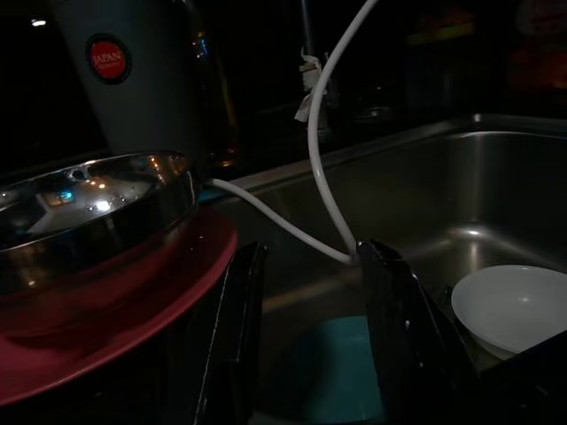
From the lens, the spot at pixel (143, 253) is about 185 mm away.
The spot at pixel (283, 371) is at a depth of 425 mm.
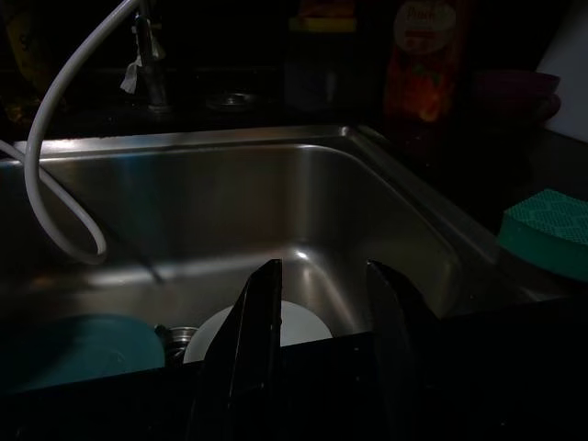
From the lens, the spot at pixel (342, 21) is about 491 mm away.
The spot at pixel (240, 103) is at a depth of 534 mm.
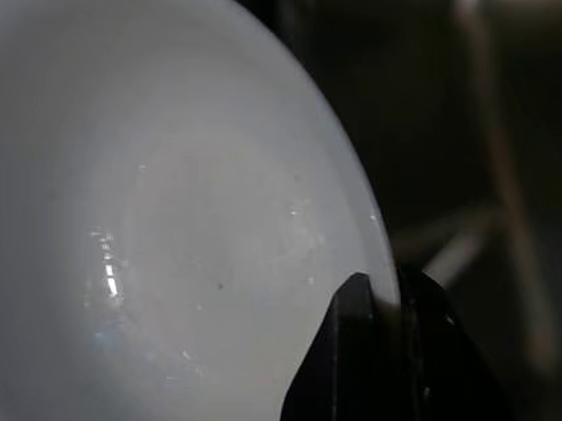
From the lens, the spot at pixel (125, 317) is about 169 mm away.
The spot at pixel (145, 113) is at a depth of 145 mm.
